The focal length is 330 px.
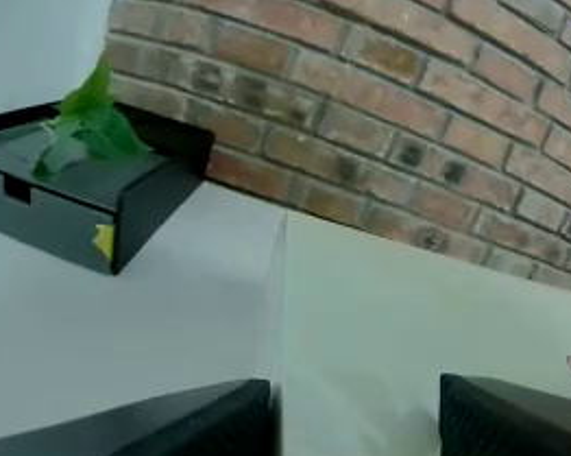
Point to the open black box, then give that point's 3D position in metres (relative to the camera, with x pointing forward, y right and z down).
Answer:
(75, 190), at (0.265, -0.180, -0.030)

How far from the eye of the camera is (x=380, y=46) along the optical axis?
0.424m

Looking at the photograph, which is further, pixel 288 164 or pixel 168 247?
pixel 288 164

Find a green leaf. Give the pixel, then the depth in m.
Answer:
[99, 129], 0.334 m

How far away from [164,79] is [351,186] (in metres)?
0.338

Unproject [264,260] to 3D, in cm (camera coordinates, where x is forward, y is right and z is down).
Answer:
(38.9, -2.5, 3.8)

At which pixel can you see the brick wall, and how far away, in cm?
(491,81), 41.6 cm

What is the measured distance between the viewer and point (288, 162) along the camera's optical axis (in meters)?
0.509

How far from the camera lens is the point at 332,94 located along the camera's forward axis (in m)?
0.461

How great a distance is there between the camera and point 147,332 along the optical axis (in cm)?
24.9

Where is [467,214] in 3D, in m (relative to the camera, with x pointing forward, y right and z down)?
(0.505, 0.310, -0.022)

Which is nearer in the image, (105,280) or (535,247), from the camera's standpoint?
(105,280)

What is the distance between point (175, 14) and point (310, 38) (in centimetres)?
20.7

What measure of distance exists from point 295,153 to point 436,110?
0.230 metres

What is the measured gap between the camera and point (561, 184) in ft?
1.503

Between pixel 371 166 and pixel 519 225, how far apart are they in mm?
304

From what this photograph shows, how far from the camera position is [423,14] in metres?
0.395

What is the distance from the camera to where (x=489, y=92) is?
1.387 feet

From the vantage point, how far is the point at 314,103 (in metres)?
0.469

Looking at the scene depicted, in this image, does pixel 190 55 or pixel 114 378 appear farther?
pixel 190 55
